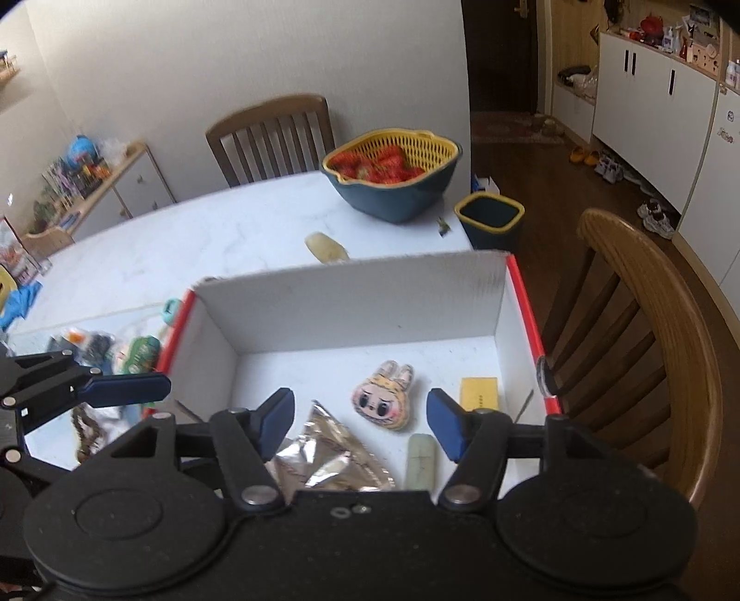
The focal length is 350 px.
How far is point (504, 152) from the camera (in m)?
2.057
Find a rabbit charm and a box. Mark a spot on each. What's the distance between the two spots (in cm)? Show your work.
Rabbit charm: at (385, 396), depth ≈ 27.8 cm
Box: at (351, 304), depth ≈ 30.4 cm
Offset across the image ≈ 8.1 cm
Depth offset = 30.4 - 27.8 = 2.6 cm
Straight-line distance = sqrt(offset across the image^2 + depth offset^2) = sqrt(8.1^2 + 2.6^2) = 8.5 cm
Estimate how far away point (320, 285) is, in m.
0.288
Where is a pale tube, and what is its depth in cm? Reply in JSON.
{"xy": [420, 460], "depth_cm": 25.1}
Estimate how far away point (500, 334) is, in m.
0.300
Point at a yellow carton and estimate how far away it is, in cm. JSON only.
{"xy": [480, 392], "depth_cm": 26.1}
